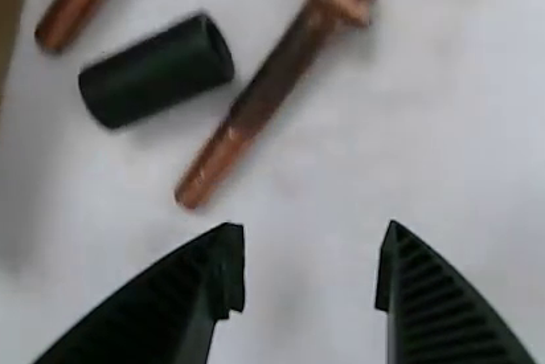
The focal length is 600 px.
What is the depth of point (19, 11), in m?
0.16
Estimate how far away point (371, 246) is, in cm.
16.8
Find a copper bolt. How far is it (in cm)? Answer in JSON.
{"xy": [274, 80], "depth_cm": 14.5}
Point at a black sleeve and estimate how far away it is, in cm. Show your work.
Pixel: (156, 70)
Opposite edges: (141, 42), (170, 107)
Apparent size = √((170 − 141)² + (107 − 42)²) = 71 px
True size ≈ 1.7 cm
Distance from the camera = focal length × true size ÷ apparent size = 600 × 1.7 ÷ 71 = 14.4 cm
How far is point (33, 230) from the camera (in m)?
0.18
